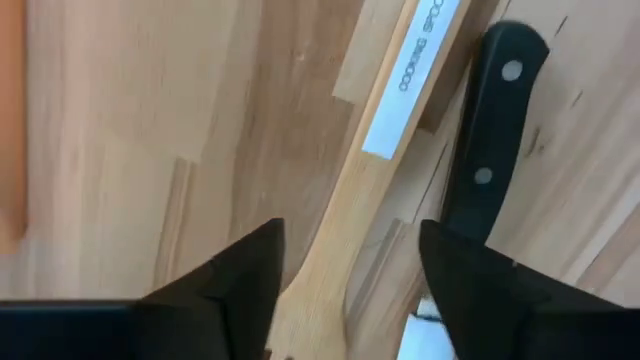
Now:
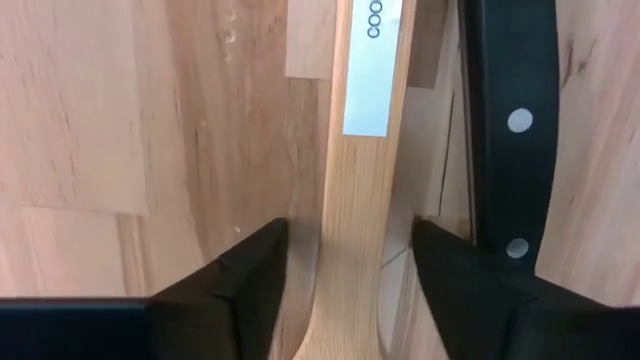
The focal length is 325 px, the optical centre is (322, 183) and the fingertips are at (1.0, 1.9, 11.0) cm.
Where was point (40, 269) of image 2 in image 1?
[104, 194]
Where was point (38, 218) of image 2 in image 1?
[115, 148]
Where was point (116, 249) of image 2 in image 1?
[169, 187]
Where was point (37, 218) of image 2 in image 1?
[114, 147]
